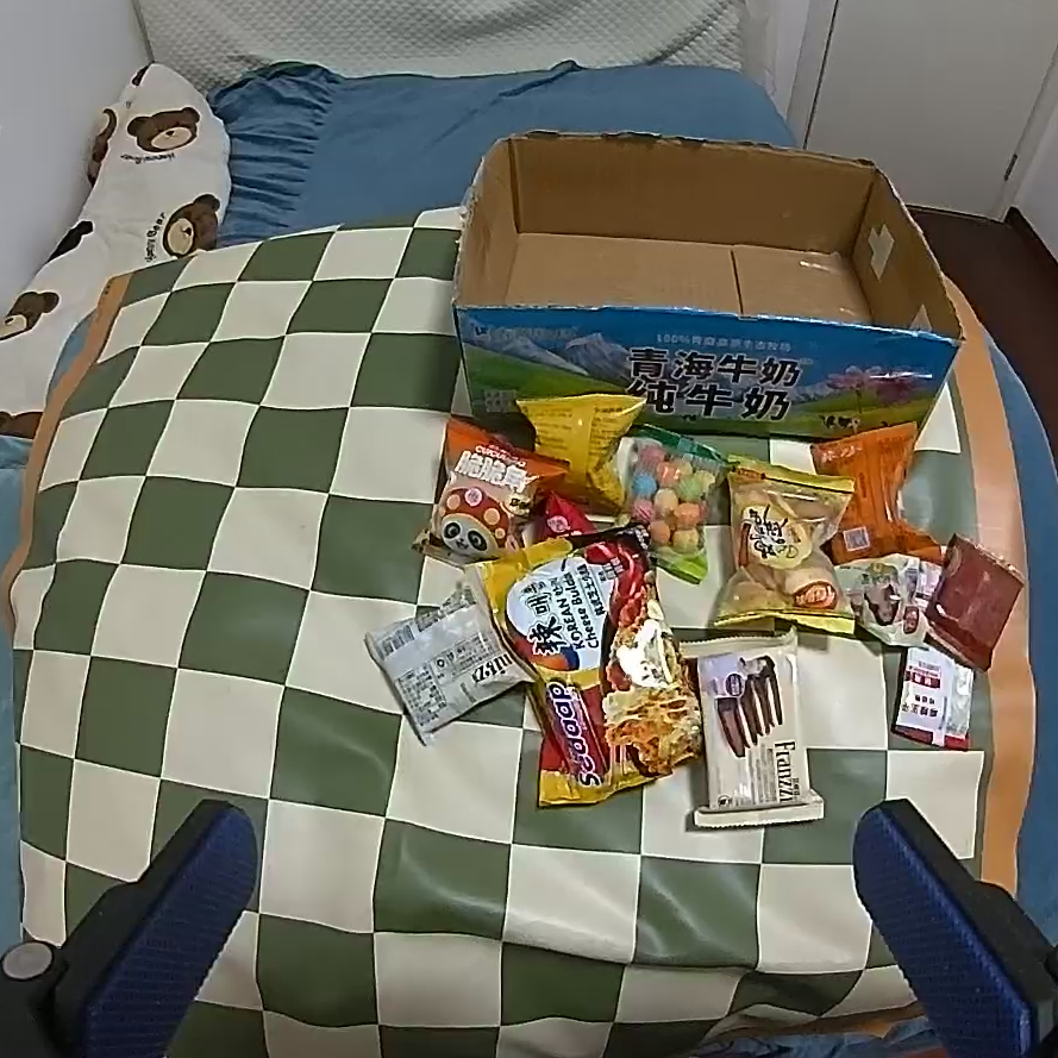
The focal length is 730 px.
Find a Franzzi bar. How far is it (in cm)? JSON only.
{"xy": [755, 736], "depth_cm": 42.6}
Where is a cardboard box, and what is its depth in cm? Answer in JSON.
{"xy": [700, 355], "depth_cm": 44.6}
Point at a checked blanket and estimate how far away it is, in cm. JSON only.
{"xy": [214, 523], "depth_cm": 51.2}
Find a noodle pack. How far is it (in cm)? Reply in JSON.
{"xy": [601, 671], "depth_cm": 43.8}
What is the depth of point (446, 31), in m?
1.416
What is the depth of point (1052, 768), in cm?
44.1
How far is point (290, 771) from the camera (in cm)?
43.9
